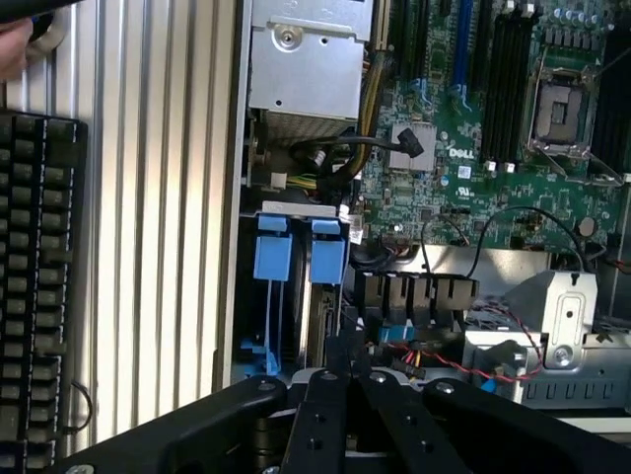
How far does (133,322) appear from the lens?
0.391 meters

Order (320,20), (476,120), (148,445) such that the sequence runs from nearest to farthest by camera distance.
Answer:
(148,445)
(320,20)
(476,120)

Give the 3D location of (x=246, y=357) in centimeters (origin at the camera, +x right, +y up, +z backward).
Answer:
(-4.9, -8.4, -28.0)

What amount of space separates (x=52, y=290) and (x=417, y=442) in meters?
0.365

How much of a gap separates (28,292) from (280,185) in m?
0.250

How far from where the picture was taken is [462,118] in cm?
38.6

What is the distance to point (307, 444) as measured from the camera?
0.247ft

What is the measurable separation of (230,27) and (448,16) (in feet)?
0.689

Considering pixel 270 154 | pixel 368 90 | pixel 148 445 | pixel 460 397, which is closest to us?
pixel 148 445

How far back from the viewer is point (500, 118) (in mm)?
389

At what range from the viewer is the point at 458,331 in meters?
0.323

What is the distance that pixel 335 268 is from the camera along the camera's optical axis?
24.3 cm

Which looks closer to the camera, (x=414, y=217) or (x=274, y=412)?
(x=274, y=412)

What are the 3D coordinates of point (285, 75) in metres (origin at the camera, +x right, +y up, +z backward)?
(-0.017, 0.092, -0.215)

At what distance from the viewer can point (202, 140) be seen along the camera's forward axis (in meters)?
0.377

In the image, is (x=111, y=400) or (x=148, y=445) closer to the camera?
(x=148, y=445)

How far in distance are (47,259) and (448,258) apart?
38.6 cm

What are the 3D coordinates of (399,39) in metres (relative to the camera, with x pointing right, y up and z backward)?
(0.079, 0.188, -0.361)

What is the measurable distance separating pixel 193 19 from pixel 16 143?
191 mm

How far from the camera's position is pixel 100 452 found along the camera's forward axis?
0.247 ft

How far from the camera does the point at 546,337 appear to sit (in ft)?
1.108

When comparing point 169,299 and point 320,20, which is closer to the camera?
point 320,20
